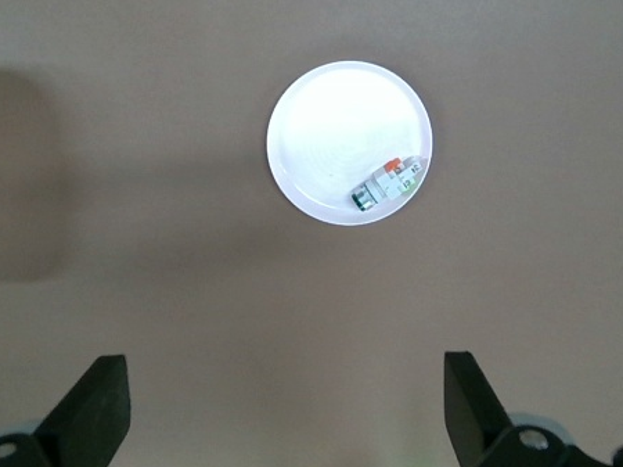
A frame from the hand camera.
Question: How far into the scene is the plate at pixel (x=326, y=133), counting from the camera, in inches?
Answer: 24.0 inches

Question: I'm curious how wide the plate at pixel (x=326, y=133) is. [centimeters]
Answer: 18.7 centimeters

